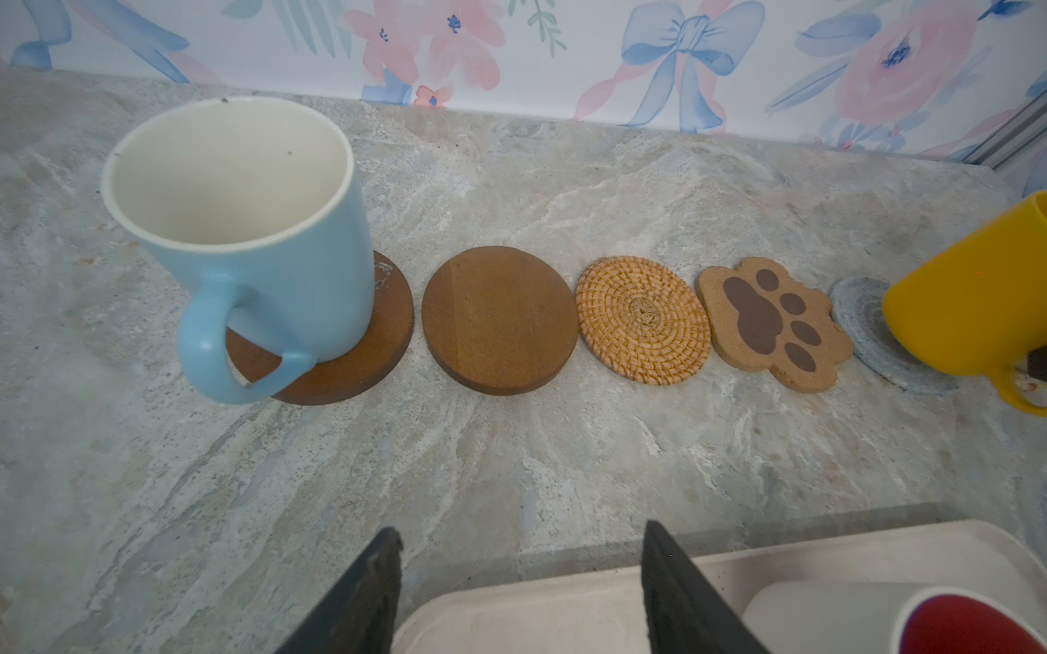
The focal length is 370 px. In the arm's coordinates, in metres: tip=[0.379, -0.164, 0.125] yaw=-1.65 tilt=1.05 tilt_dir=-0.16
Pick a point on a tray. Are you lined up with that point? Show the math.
Tray: at (510, 614)
Where the gripper would land, going straight down: (481, 570)
Gap right in the picture ≈ 0.014 m
Gap up in the picture ≈ -0.017 m
Picture right, in the arm's axes = (cos(yaw), sin(yaw)) = (cos(-1.65), sin(-1.65)) = (-0.079, -0.997)
Picture up, in the arm's axes = (-sin(yaw), cos(yaw)) = (0.997, -0.079)
Move = gap right × picture right + gap up × picture up = 0.014 × (-0.079, -0.997) + (-0.017) × (0.997, -0.079) = (-0.018, -0.013) m
Target = tip + move = (0.379, -0.164) + (-0.018, -0.013) = (0.361, -0.177) m
Distance to move = √((-0.018)² + (-0.013)²) = 0.022 m
Lined up (within 0.02 m)? 0.022 ≥ 0.02, so no
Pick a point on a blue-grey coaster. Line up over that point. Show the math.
Blue-grey coaster: at (861, 326)
Where the gripper would land, going straight down: (481, 570)
Gap right in the picture ≈ 0.307 m
Gap up in the picture ≈ 0.160 m
Picture right, in the arm's axes = (cos(yaw), sin(yaw)) = (cos(-1.65), sin(-1.65)) = (-0.079, -0.997)
Picture up, in the arm's axes = (-sin(yaw), cos(yaw)) = (0.997, -0.079)
Move = gap right × picture right + gap up × picture up = 0.307 × (-0.079, -0.997) + 0.160 × (0.997, -0.079) = (0.135, -0.319) m
Target = tip + move = (0.379, -0.164) + (0.135, -0.319) = (0.514, -0.483) m
Distance to move = √(0.135² + (-0.319)²) = 0.346 m
Lined up to begin with (within 0.02 m)? 0.346 ≥ 0.02, so no
